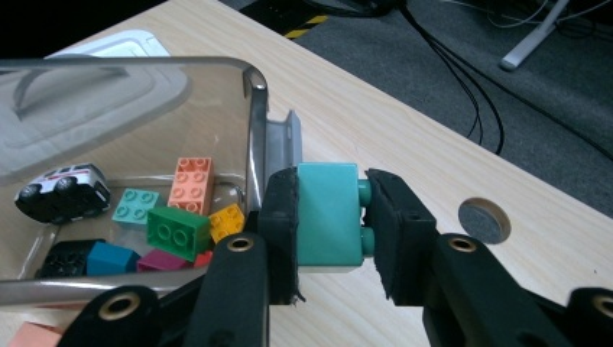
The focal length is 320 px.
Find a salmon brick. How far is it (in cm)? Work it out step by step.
Location: (191, 185)
Edge pixels: (174, 179), (212, 188)
Size in the image = √((212 - 174)² + (188 - 179)²) = 39 px
Physical size ≈ 3.5 cm
Distance = focal length · physical size / size in the image = 320 · 3.5 / 39 = 28.7 cm
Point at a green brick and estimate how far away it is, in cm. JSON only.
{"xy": [177, 233], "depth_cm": 25.0}
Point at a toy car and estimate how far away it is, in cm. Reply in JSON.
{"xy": [61, 191], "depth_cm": 25.9}
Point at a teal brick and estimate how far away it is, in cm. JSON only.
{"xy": [328, 213], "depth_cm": 9.5}
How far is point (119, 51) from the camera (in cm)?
42.2
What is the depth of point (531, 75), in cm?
139.1
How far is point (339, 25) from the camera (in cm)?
156.1
